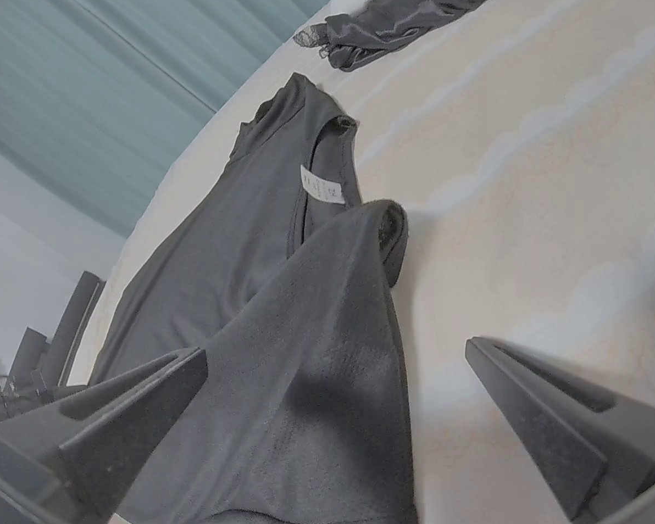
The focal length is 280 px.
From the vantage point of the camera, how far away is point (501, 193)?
0.355ft

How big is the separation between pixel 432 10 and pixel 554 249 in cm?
25.3

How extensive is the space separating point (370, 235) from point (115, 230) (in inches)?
115.84

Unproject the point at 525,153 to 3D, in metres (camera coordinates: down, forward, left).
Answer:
(-0.045, 0.105, -0.090)

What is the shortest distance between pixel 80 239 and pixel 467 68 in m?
2.878

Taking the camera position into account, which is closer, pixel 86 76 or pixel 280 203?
pixel 280 203

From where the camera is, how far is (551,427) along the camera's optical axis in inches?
1.97

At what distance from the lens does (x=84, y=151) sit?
1.595m

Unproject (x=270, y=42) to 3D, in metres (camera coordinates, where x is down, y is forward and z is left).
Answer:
(-1.149, 1.215, 0.313)

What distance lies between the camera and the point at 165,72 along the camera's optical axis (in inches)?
50.04

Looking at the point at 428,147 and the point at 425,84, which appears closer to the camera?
the point at 428,147

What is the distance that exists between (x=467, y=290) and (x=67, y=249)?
9.318 feet

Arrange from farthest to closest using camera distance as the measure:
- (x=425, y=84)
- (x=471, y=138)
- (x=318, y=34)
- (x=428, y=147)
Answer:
(x=318, y=34) > (x=425, y=84) > (x=428, y=147) > (x=471, y=138)

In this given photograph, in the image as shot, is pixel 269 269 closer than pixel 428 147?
No

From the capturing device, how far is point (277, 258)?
20.3cm

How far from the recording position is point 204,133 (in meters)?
1.051

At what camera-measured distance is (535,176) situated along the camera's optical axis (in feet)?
0.325

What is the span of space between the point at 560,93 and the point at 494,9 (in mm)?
141

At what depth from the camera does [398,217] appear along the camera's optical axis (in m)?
0.126

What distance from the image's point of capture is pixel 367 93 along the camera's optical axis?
9.24 inches

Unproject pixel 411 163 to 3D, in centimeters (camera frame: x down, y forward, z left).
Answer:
(-5.7, 15.6, -5.0)

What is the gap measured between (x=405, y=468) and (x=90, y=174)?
2610 millimetres

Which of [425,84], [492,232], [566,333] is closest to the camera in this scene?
[566,333]
